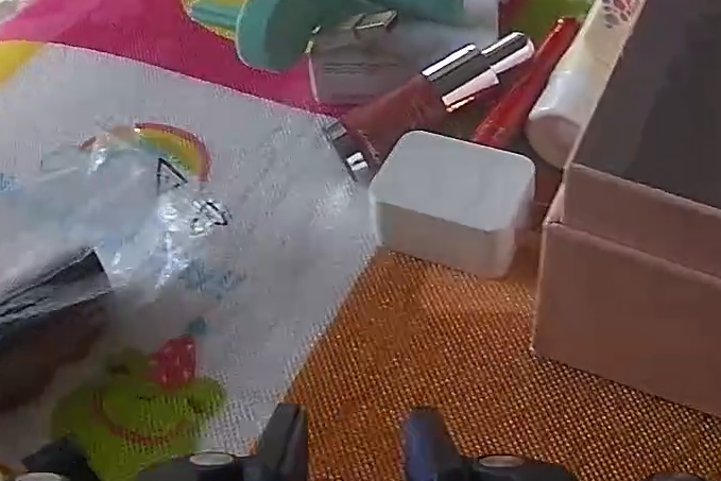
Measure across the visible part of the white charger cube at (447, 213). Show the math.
True size: about 3.8 cm
Edges: (435, 263), (466, 140)
Size in the image = sqrt((466 - 435)^2 + (263 - 140)^2) = 127 px
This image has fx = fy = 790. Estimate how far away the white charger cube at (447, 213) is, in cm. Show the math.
Distance = focal length * true size / size in the image = 790 * 3.8 / 127 = 23.6 cm
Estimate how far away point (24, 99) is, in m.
0.308
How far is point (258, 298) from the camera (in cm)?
23.3
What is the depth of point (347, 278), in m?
0.235
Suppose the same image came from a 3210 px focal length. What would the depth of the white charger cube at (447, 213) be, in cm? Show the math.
Distance = focal length * true size / size in the image = 3210 * 3.8 / 127 = 96.0 cm
